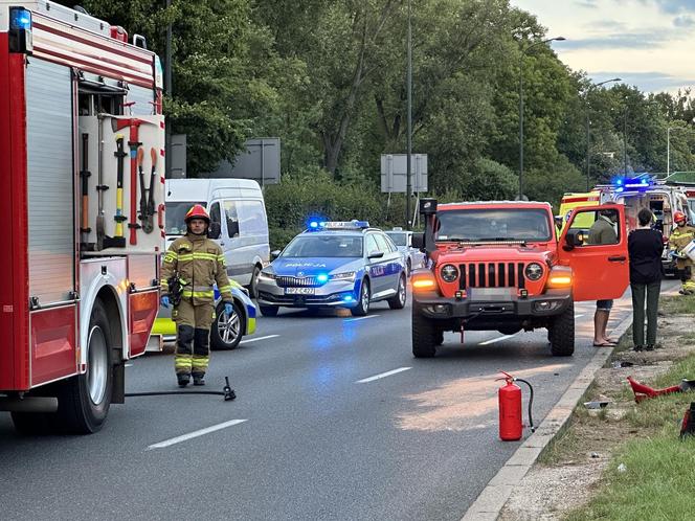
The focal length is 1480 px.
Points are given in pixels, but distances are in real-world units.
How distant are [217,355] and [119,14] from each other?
16.9 meters

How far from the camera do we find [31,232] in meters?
9.70

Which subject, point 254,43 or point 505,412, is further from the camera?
point 254,43

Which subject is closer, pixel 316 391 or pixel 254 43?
pixel 316 391

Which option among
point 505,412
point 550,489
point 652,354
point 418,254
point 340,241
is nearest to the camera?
point 550,489

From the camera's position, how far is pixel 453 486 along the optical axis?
9.01 metres

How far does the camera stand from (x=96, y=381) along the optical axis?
11.4 meters

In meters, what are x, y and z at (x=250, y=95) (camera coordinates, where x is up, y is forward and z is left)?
(4.92, 44.06, 2.89)

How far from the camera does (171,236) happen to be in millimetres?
25297

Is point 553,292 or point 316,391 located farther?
point 553,292

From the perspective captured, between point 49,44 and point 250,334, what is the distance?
10.7 metres

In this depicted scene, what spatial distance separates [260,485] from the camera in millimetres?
9031

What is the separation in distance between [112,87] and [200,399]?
3438 millimetres

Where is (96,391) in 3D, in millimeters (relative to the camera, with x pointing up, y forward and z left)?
(-1015, 11422, 1938)

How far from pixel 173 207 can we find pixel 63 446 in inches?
692

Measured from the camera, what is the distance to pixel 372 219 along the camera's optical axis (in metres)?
58.4

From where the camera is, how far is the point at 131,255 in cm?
1205

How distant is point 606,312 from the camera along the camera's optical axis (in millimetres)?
18828

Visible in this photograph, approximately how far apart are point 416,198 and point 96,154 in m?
54.6

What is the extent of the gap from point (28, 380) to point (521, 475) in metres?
3.23

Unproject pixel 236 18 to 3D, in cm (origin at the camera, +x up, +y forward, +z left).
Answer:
(614, 3747, 283)

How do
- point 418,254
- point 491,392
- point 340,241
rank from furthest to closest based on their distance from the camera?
point 418,254, point 340,241, point 491,392

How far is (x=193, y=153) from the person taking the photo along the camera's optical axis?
3850 centimetres
